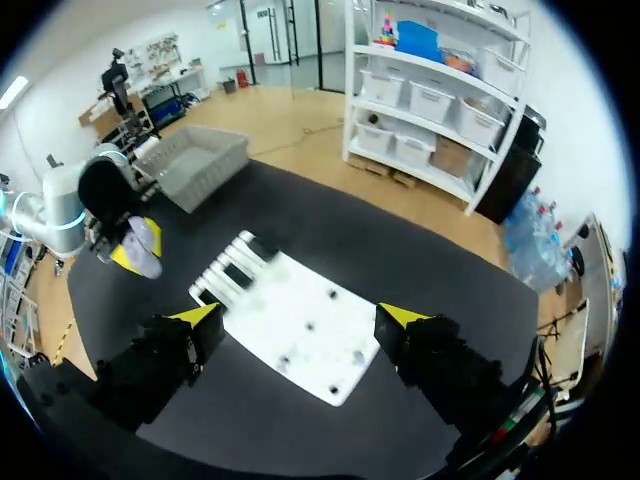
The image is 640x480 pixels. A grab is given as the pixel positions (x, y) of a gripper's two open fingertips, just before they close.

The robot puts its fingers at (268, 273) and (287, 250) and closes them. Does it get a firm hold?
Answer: No

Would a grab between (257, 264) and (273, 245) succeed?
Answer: Yes

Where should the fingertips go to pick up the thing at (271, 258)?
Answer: [[252, 269], [277, 239]]

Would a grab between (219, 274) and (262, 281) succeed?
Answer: Yes

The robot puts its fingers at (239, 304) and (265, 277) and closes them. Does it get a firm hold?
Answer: No

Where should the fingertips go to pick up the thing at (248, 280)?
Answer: [[231, 288], [248, 269]]

